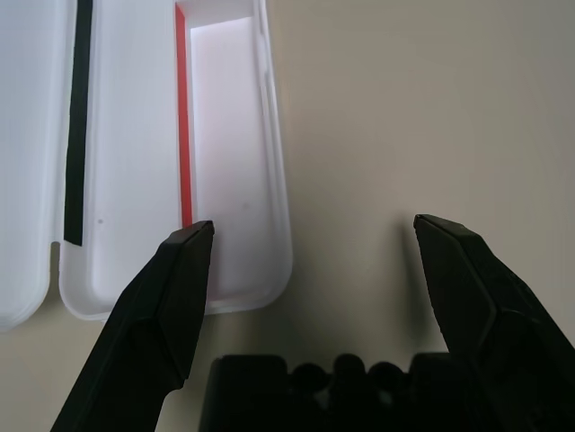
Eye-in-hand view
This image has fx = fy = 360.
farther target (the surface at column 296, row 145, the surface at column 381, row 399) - The surface at column 296, row 145.
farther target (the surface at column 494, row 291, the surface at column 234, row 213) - The surface at column 234, row 213.
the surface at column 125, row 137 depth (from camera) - 5.9 inches.
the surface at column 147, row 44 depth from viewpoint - 6.2 inches.
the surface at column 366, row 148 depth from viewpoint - 5.5 inches.
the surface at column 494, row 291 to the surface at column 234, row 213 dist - 3.6 inches.
